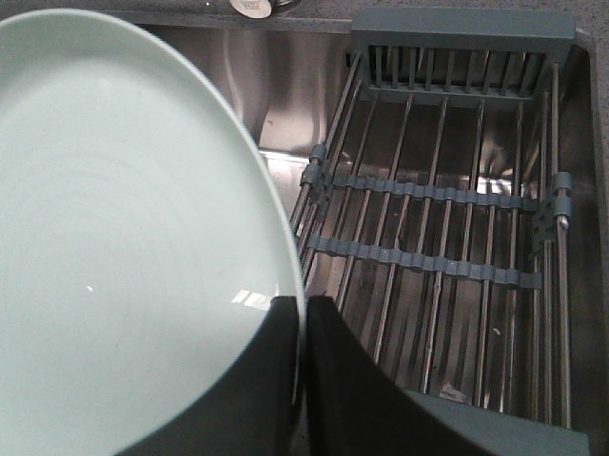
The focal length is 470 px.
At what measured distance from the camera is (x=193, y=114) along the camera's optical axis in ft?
0.506

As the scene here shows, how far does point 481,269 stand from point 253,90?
0.336 m

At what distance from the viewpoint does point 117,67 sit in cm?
15.8

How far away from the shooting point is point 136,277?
0.160m

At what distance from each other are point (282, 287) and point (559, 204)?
259 mm

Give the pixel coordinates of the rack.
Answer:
[438,218]

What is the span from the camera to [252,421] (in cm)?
6.5

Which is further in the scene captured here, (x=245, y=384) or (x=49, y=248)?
(x=49, y=248)

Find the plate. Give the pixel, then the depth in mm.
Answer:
[125, 238], 161 mm

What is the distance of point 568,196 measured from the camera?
329 millimetres

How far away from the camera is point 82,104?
0.545 feet

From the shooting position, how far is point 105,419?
0.162 m

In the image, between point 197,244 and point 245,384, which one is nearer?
point 245,384

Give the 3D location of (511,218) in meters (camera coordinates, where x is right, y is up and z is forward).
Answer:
(0.171, -0.002, 0.397)

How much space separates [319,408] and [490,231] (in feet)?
1.137

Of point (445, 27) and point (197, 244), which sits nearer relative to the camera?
point (197, 244)

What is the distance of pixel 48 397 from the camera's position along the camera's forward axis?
0.552 feet

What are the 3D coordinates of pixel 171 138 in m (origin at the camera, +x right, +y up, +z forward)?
(-0.046, 0.026, 0.157)

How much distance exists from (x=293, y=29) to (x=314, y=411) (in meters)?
0.459
